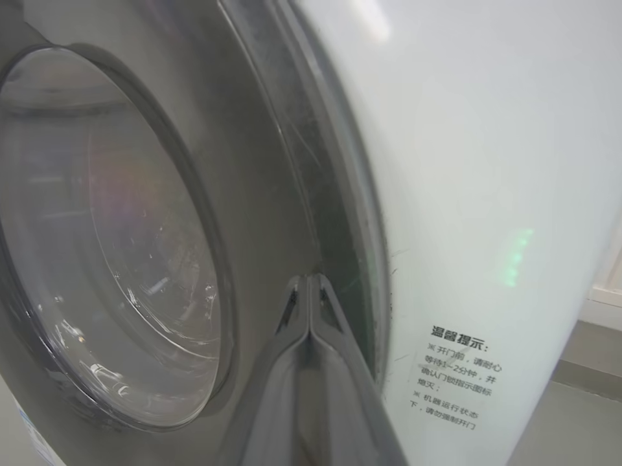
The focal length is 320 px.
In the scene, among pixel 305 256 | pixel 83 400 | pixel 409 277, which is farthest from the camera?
pixel 83 400

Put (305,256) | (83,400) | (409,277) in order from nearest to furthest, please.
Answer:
1. (305,256)
2. (409,277)
3. (83,400)

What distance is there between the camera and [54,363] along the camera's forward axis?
0.29 m

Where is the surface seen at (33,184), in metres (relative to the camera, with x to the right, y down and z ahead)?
(-0.233, -0.041, 0.252)

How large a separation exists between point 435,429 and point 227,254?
0.406 ft

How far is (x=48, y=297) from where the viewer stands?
0.958ft

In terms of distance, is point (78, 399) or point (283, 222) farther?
point (78, 399)

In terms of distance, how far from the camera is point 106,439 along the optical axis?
0.895 ft

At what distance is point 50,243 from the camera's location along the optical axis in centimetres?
27.7

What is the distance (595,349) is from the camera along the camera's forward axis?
881 mm

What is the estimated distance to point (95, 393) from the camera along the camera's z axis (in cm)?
28.7

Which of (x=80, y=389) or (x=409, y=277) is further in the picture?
(x=80, y=389)

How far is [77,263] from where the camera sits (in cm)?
28.4

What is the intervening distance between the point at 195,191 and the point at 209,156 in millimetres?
19

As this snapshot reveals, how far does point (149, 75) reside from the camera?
12.2cm

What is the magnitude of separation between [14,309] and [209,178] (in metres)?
0.31

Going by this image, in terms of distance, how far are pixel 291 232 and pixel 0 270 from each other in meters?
0.33

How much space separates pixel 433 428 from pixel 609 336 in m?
1.11

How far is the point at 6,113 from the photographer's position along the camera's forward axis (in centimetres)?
21.4

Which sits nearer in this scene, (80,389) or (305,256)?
(305,256)

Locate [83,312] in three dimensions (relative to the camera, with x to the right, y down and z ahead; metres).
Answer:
(-0.219, 0.076, 0.294)

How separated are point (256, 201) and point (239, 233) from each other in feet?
0.06

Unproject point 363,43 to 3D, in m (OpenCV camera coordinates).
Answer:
(0.018, -0.065, 0.110)
